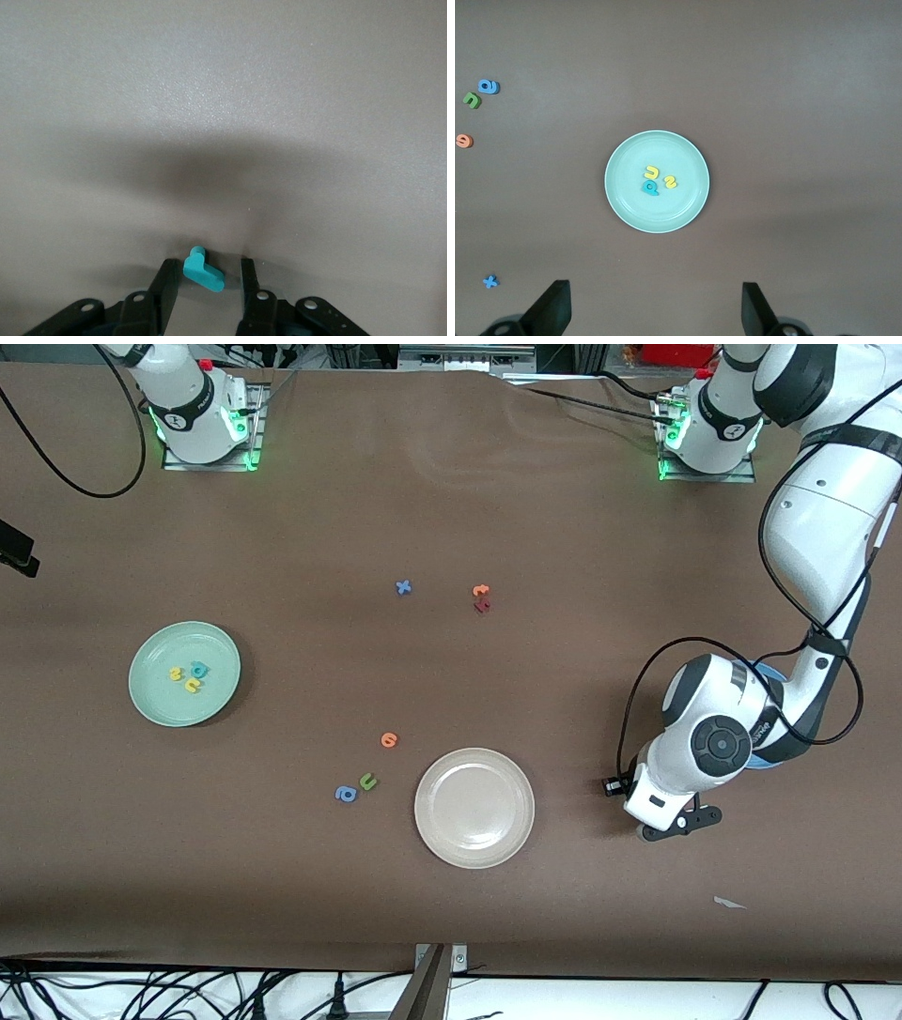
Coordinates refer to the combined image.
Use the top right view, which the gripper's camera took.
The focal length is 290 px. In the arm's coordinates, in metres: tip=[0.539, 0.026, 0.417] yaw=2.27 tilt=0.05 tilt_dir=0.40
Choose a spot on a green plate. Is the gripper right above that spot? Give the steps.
Green plate: at (624, 202)
Going straight down, the gripper lands at: (673, 179)
Gap right in the picture ≈ -0.098 m
Gap up in the picture ≈ -0.046 m
Picture right, in the arm's axes = (cos(yaw), sin(yaw)) = (cos(2.27), sin(2.27)) = (-0.644, 0.765)
Picture up, in the arm's axes = (-sin(yaw), cos(yaw)) = (-0.765, -0.644)
Move = gap right * picture right + gap up * picture up = -0.098 * (-0.644, 0.765) + (-0.046) * (-0.765, -0.644) = (0.098, -0.045) m
Target = tip + move = (0.539, 0.026) + (0.098, -0.045) = (0.637, -0.019) m
Distance to move = sqrt(0.098^2 + (-0.045)^2) = 0.108 m
Lined up (within 0.02 m)? 0.108 >= 0.02, so no
